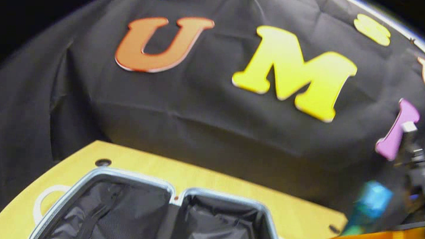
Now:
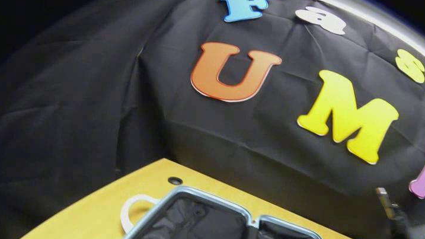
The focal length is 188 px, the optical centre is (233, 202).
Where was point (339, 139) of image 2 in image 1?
[285, 95]
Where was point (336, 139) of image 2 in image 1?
[280, 95]
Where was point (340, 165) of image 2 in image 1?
[288, 124]
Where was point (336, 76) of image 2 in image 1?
[277, 31]
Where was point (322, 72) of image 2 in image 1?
[260, 28]
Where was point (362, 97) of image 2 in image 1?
[310, 51]
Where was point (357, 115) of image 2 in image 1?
[305, 69]
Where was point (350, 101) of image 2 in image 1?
[295, 55]
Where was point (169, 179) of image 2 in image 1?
[97, 162]
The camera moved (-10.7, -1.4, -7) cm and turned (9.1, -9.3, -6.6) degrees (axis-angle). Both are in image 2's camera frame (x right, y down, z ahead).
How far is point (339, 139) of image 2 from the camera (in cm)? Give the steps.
Same point in image 1: (285, 95)
Lens distortion: too large to triangulate
Depth by eye ≈ 55.3 cm
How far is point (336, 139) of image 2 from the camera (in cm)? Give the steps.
Same point in image 1: (280, 95)
Lens distortion: too large to triangulate
Depth by eye ≈ 55.7 cm
